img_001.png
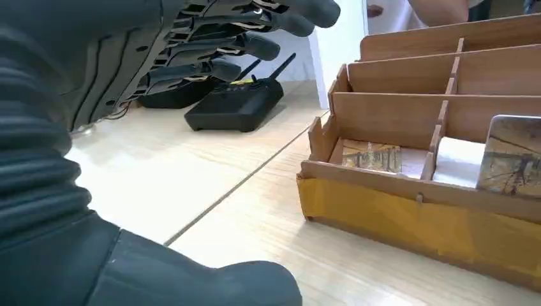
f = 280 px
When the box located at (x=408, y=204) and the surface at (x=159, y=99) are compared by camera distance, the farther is the surface at (x=159, y=99).
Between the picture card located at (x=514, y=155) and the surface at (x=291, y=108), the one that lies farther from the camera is the surface at (x=291, y=108).
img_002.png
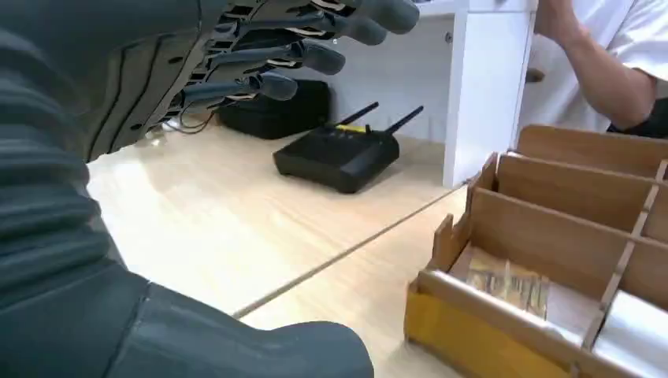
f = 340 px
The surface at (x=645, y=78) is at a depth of 58.9 centimeters.
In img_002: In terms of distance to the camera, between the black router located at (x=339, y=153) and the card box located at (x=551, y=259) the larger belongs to the black router.
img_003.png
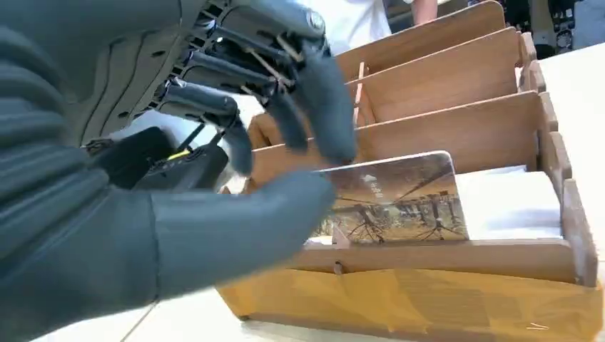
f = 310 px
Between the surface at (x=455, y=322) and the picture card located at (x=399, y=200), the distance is 8.1 centimeters.
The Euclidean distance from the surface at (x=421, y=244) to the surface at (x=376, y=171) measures 5.1 centimeters.
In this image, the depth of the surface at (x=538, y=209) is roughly 13.3 centimeters.
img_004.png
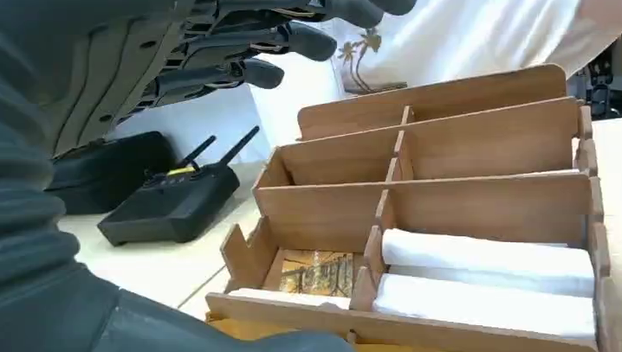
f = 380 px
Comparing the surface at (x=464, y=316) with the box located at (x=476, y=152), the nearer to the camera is the surface at (x=464, y=316).
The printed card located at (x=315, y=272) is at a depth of 25.1 centimeters.
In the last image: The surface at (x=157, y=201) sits 52.2 centimeters from the camera.
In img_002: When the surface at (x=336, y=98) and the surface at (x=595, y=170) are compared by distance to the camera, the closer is the surface at (x=595, y=170).
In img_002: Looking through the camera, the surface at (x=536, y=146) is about 28.3 centimeters away.
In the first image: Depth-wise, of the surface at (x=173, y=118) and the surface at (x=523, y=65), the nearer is the surface at (x=523, y=65).
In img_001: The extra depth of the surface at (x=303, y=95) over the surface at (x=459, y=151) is 40.1 centimeters.
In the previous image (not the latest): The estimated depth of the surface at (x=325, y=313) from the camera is 18.5 centimeters.
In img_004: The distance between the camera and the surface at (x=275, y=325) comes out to 19.9 centimeters.
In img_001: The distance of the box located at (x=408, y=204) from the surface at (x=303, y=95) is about 43.4 centimeters.
